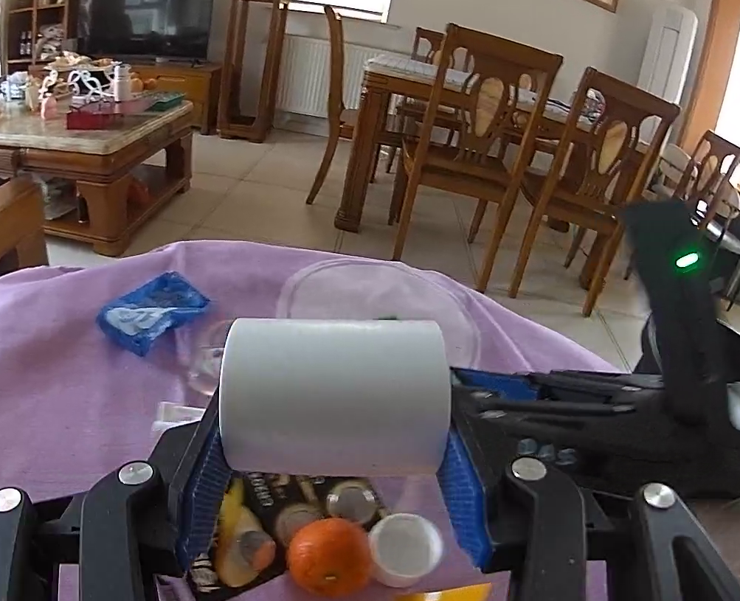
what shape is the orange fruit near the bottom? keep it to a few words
round, like a ball
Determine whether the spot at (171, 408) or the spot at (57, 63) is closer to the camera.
The spot at (171, 408)
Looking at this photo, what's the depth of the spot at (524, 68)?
Around 1.34 meters
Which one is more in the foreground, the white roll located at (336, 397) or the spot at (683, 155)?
The white roll located at (336, 397)
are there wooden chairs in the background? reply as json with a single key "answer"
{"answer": "yes"}
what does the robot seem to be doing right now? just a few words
gripping and moving a white roll
